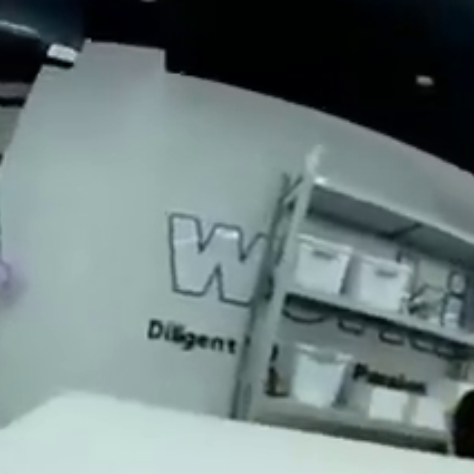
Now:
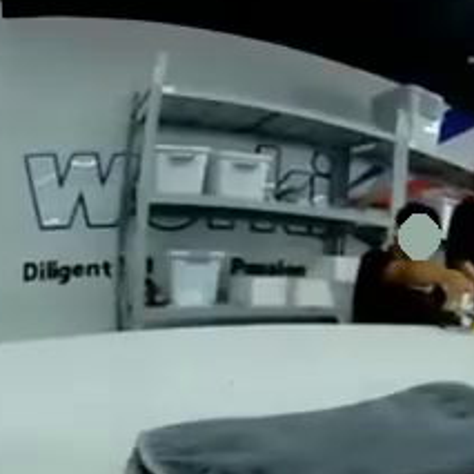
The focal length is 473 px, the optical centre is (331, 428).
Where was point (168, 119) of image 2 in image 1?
[315, 210]
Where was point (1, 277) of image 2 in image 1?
[125, 327]
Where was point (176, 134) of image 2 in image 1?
[321, 227]
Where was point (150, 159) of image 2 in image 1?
[293, 247]
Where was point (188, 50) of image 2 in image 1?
[342, 143]
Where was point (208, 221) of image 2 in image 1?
[339, 321]
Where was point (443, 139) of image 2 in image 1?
out of view
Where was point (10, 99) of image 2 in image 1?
[163, 153]
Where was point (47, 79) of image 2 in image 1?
[203, 143]
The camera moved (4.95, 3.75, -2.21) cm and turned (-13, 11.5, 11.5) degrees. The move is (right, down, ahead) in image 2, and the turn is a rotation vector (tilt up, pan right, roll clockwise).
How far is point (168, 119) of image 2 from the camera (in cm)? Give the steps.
Match in image 1: (315, 210)
Lens distortion: too large to triangulate
Depth ≈ 215.0 cm
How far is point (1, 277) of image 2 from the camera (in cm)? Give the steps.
Match in image 1: (125, 327)
Lens distortion: too large to triangulate
Depth ≈ 202.3 cm
